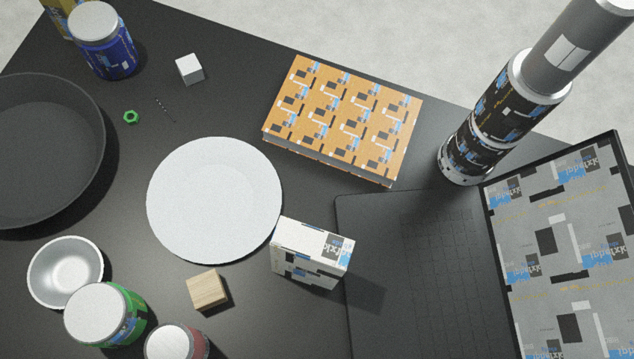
Find the depth of the spot at pixel (505,193). I need it in centimeters. Tell me briefly.
About 70 centimetres from the camera.
Which of these two is further from the camera: the nut seen at (129,114), the box seen at (309,253)? Tell me briefly.
The nut, by depth.
Identify whichever of the spot at pixel (4,8) and the jar seen at (102,40) lies farther from the camera. Tell me briefly.
The spot at pixel (4,8) sits farther back.
How far does the box seen at (309,253) sit from the nut seen at (129,114) (centimeters)? Tell me briefly.
Around 40 centimetres, point to point.
